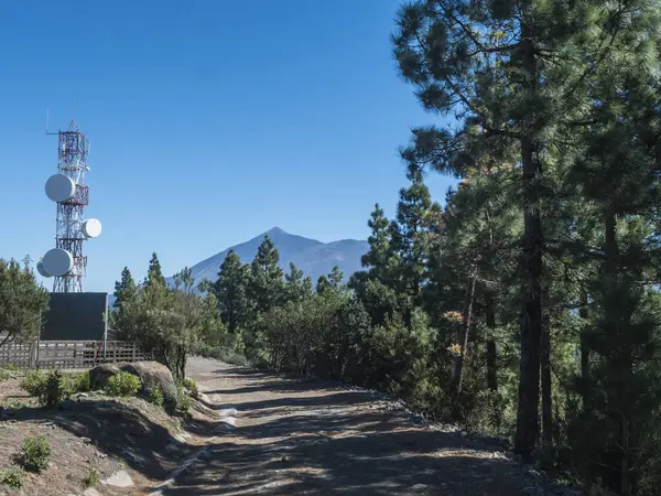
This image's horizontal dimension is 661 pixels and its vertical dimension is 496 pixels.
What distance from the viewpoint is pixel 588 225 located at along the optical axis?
432 inches

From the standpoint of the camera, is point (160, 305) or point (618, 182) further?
point (160, 305)

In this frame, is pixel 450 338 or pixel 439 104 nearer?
pixel 439 104

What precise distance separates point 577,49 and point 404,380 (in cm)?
1390

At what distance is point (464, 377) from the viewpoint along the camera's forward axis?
62.8ft

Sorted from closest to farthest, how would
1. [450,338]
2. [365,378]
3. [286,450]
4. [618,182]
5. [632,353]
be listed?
[632,353] < [618,182] < [286,450] < [450,338] < [365,378]

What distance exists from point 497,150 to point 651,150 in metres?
3.55

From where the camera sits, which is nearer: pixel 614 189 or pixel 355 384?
pixel 614 189

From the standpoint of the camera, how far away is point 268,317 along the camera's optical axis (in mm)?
37875

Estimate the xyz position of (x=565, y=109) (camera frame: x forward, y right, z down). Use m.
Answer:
(9.34, 3.76, -2.21)

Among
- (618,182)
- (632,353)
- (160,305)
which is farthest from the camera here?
(160,305)

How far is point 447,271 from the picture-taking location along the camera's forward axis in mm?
13555

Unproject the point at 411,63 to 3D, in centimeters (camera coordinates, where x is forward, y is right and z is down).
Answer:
(1123, 156, -355)

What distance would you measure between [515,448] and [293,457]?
395cm

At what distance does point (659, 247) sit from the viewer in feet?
28.7

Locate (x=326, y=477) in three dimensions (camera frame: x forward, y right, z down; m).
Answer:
(8.44, -0.06, 3.32)

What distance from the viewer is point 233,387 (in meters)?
26.3

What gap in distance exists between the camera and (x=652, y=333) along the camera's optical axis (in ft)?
20.7

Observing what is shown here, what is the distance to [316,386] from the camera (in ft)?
85.1

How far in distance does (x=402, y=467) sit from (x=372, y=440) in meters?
2.63

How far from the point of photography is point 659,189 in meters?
7.99

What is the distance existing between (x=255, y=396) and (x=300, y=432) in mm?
9913

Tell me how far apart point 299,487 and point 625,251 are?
19.8 feet
